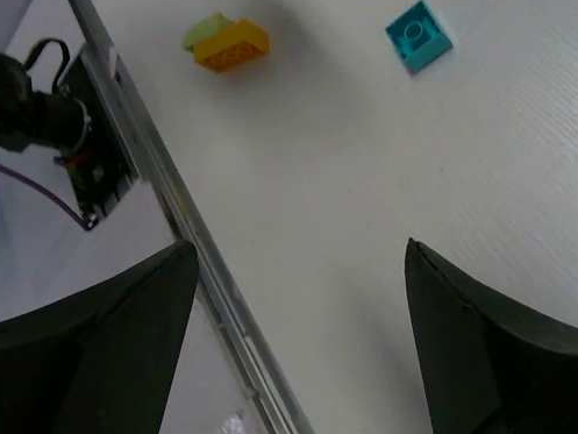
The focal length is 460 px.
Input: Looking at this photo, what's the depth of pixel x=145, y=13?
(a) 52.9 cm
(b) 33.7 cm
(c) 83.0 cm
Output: (a)
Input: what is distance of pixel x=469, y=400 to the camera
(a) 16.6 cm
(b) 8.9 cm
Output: (b)
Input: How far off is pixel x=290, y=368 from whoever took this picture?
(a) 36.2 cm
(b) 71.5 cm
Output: (a)
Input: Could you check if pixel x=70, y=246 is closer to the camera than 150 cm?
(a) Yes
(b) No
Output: (a)
